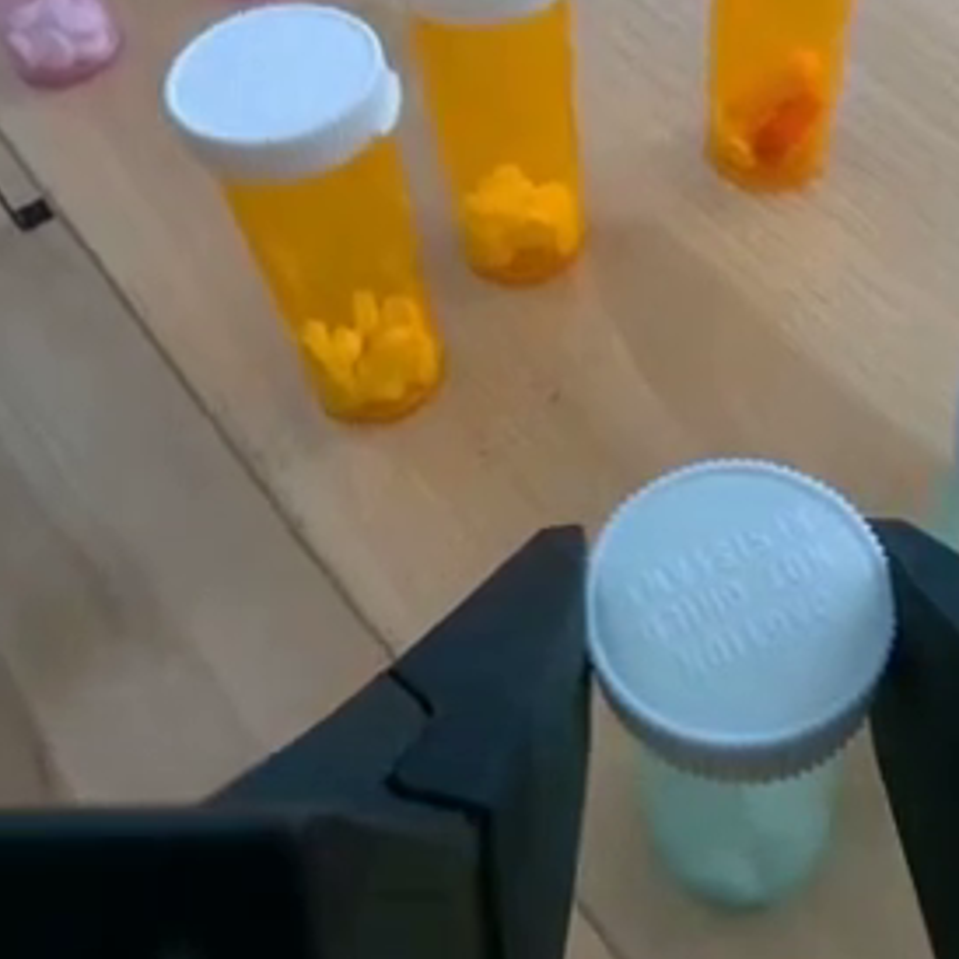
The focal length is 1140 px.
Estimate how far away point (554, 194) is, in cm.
18.5
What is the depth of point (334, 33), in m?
0.140
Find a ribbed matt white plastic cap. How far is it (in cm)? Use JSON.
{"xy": [281, 92], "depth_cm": 13.4}
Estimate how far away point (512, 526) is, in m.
0.168
